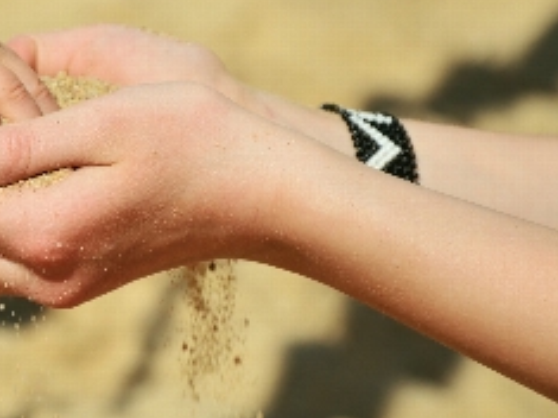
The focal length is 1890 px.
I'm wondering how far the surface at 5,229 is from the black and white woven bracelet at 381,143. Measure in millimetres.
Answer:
That's roughly 186 millimetres.
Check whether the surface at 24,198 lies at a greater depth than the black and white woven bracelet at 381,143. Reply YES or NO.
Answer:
NO
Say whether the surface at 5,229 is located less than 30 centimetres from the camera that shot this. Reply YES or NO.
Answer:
NO
